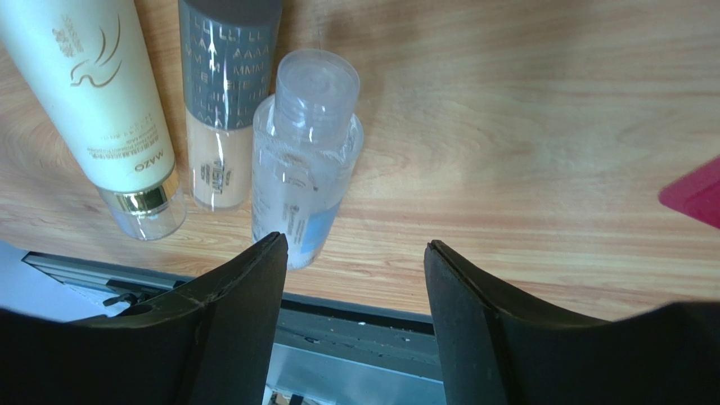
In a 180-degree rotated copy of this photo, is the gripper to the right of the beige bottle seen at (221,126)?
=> no
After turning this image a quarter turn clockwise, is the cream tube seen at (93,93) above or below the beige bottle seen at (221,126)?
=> above
